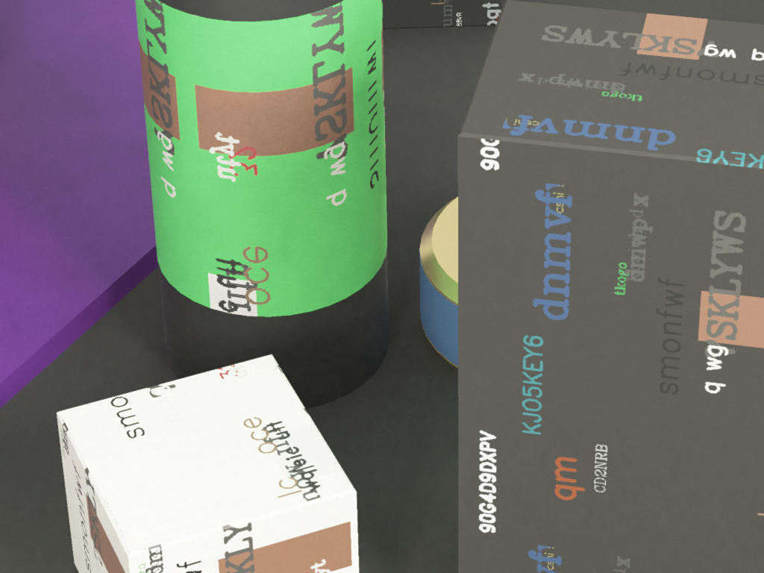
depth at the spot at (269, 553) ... 30.1 inches
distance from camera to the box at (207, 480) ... 30.3 inches
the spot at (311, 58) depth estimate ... 31.9 inches
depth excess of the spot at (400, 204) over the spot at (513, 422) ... 9.2 inches
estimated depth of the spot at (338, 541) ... 30.4 inches
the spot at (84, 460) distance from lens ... 30.6 inches
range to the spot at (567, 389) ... 29.0 inches
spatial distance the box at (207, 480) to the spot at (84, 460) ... 1.4 inches
